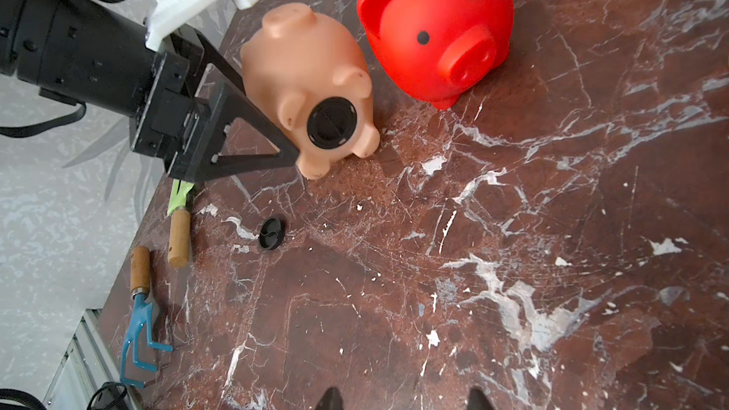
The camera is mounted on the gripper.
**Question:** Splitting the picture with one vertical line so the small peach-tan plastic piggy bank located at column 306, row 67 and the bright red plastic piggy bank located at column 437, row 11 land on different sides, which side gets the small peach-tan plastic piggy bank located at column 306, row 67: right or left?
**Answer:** Left

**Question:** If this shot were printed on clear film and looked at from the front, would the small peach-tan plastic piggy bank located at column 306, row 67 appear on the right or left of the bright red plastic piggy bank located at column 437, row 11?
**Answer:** Left

